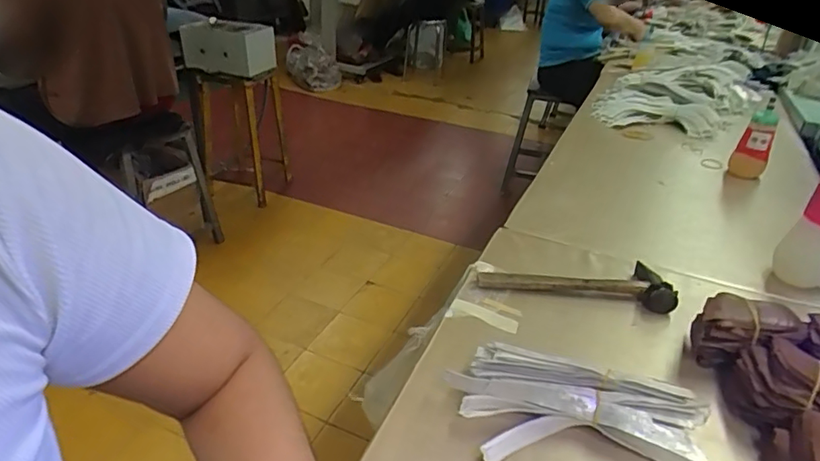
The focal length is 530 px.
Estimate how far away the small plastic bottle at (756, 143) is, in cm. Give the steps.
Endpoints: (775, 97), (731, 175)
Physical size ≈ 17.9 cm
Apparent size = √((775 − 731)² + (175 − 97)²) = 90 px
Depth = focal length × physical size / apparent size = 530 × 17.9 / 90 = 105.4 cm
